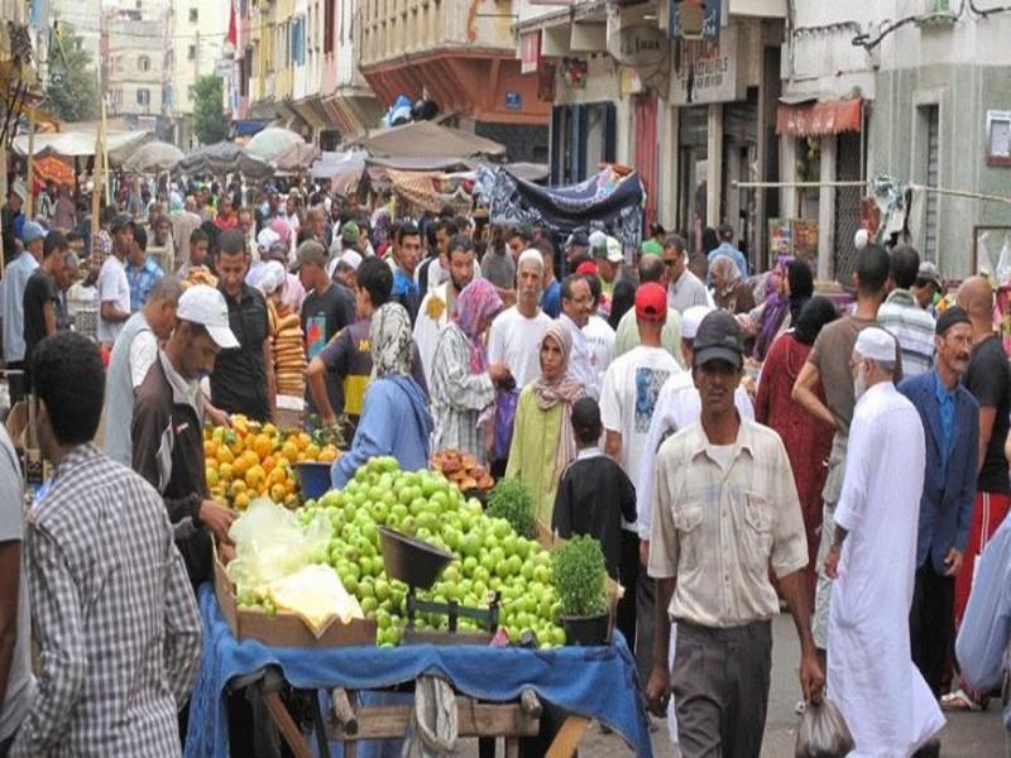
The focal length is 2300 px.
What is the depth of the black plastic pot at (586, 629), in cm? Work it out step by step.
Opposite edges: (563, 627), (611, 623)
Physical size ≈ 16.4 cm
Apparent size = √((611 - 563)² + (627 - 623)²) = 48 px
Depth = focal length × physical size / apparent size = 2300 × 16.4 / 48 = 785.8 cm
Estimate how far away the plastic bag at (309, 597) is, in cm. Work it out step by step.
Opposite edges: (276, 611), (341, 581)
Physical size ≈ 24.1 cm
Apparent size = √((341 - 276)² + (611 - 581)²) = 72 px
Depth = focal length × physical size / apparent size = 2300 × 24.1 / 72 = 769.9 cm
